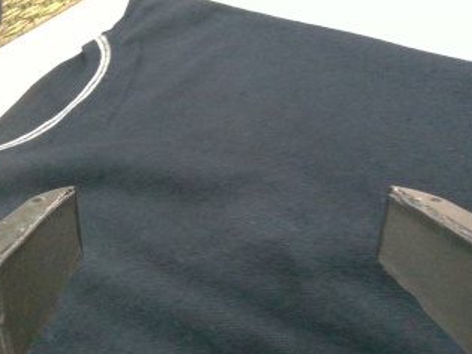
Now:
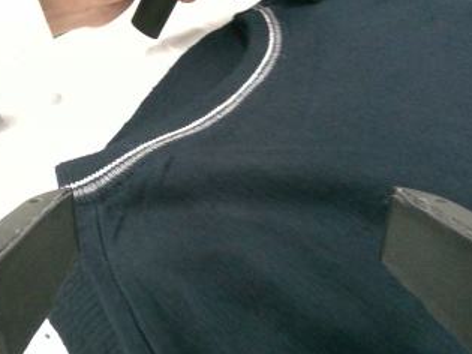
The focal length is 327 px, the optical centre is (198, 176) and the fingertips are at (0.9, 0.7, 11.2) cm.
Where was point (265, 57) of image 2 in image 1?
[93, 78]
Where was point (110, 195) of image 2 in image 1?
out of view
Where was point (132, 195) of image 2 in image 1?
out of view
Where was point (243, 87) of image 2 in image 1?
[69, 105]
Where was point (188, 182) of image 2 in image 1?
out of view
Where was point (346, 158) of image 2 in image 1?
[131, 149]
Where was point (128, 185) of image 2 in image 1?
out of view
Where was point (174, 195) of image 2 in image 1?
out of view
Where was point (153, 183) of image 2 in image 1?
out of view
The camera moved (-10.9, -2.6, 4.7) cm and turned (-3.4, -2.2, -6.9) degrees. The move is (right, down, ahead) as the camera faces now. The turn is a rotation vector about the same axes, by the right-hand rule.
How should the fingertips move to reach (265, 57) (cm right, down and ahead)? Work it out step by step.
In image 1: (93, 78)
Lens distortion: small
Corrected for the turn = (93, 78) rotated by (3.4, 2.2, 6.9) degrees = (118, 46)
Parallax in x = 118 - 265 = -147 px
Pixels from centre = 118 - 198 = -80 px
Depth = (focal length * move right - pixels from centre * move ahead) / parallax = (327 * (-10.9) - (-80) * 4.7) / (-147) = (-3564.3 - (-376)) / (-147) = -3188.3 / (-147) = 21.7 cm
Right of the camera = (x - centre x) * depth / focal length = (265 - 198) * 21.7 / 327 = 4.4 cm
Down from the camera = (y - centre y) * depth / focal length = (57 - 176) * 21.7 / 327 = -7.9 cm
Offset = (right, down, depth) - fingertips = (4.4, -7.9, 21.7) - (0.9, 0.7, 11.2) = (3.5, -8.6, 10.5) cm
Between the fingers? no
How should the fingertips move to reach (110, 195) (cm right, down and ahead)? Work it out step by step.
In image 1: out of view, so can't triangulate
Depth ≈ 15.9 cm
Right of the camera = (x - centre x) * depth / focal length = (110 - 198) * 15.9 / 327 = -4.3 cm
Down from the camera = (y - centre y) * depth / focal length = (195 - 176) * 15.9 / 327 = 0.9 cm
Offset = (right, down, depth) - fingertips = (-4.3, 0.9, 15.9) - (0.9, 0.7, 11.2) = (-5.2, 0.2, 4.7) cm
Between the fingers? no
